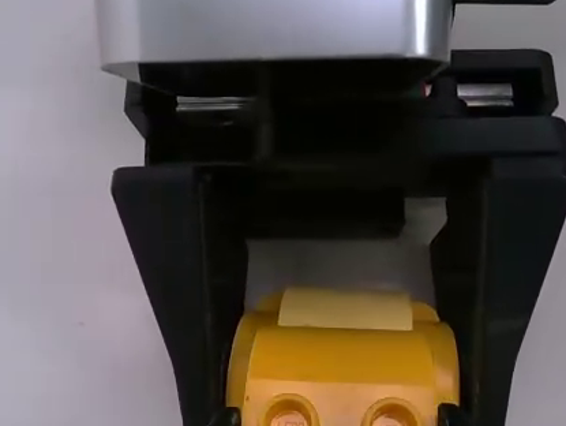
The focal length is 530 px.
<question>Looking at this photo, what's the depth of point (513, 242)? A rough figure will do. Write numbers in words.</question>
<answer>Four inches.</answer>
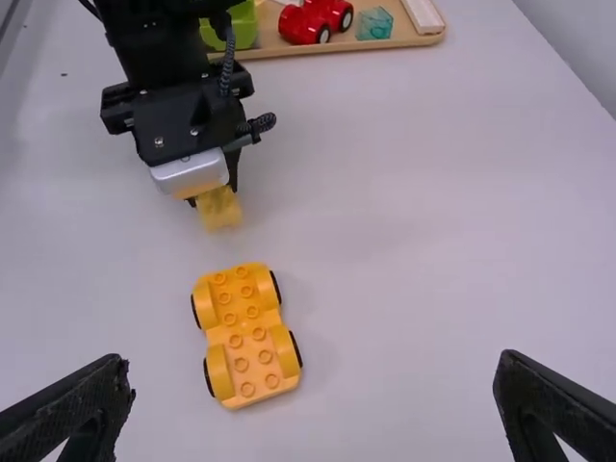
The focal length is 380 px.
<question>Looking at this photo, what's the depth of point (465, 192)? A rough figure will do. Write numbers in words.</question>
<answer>Fourteen inches.</answer>
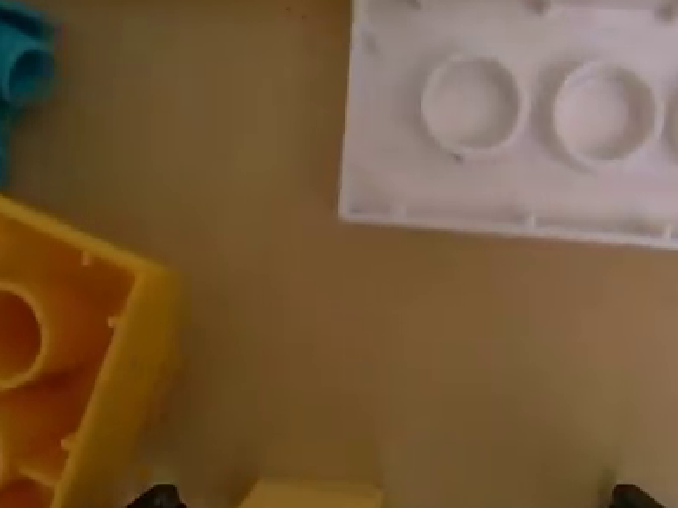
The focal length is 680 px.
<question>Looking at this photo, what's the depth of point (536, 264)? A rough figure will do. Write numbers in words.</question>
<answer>Four inches.</answer>
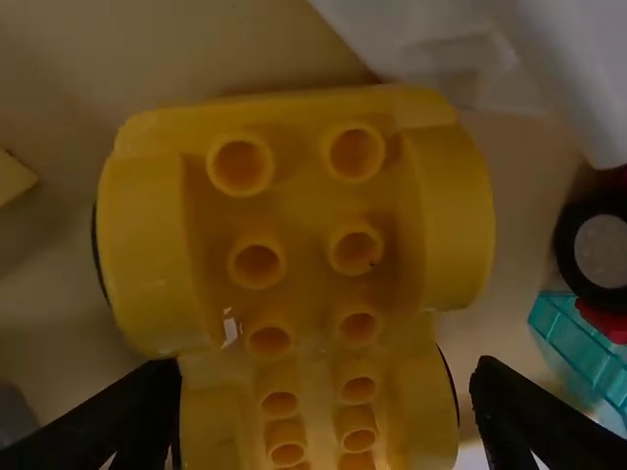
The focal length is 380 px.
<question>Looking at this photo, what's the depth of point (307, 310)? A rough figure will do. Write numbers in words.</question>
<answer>Three inches.</answer>
